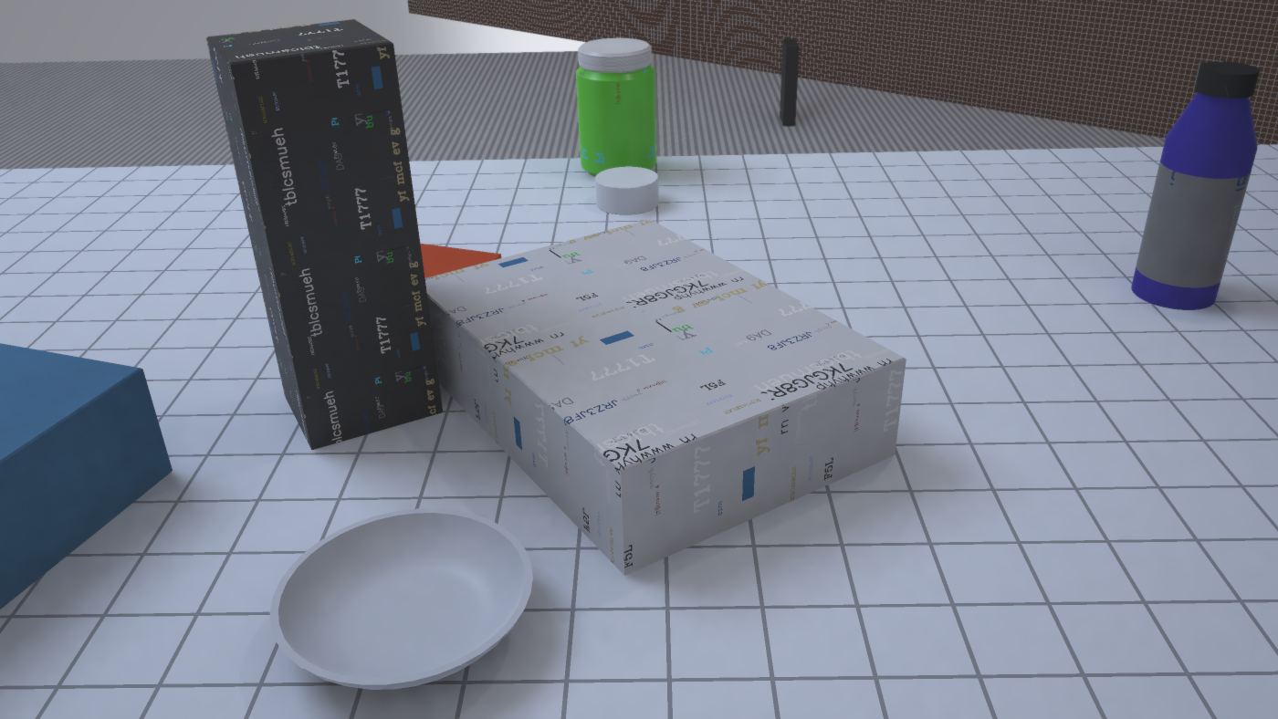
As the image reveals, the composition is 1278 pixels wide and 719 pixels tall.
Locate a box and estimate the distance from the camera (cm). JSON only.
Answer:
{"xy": [331, 223], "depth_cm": 47.3}

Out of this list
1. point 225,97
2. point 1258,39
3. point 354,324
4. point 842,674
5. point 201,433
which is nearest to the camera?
point 842,674

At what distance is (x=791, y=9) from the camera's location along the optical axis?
14.529 feet

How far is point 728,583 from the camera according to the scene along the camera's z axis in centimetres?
42.6

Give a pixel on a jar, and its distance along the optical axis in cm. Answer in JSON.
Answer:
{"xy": [616, 105], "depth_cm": 81.8}

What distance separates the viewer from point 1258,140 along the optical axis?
3511 mm

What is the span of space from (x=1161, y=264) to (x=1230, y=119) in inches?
3.53

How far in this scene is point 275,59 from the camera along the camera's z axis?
0.432 m

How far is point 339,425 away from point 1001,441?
32.7 centimetres

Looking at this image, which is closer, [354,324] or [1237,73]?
[354,324]

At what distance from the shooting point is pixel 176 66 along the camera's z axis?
4977mm

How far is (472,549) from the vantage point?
43.1 centimetres

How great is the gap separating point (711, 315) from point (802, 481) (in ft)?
0.320

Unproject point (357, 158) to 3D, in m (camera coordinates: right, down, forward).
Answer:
(-0.126, -0.090, 0.466)

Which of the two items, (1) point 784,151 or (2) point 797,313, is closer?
(2) point 797,313

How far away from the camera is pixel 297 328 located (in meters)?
0.486

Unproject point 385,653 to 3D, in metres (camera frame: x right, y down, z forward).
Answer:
(-0.095, 0.110, 0.390)

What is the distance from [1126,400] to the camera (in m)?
0.542

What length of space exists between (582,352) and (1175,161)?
0.370m
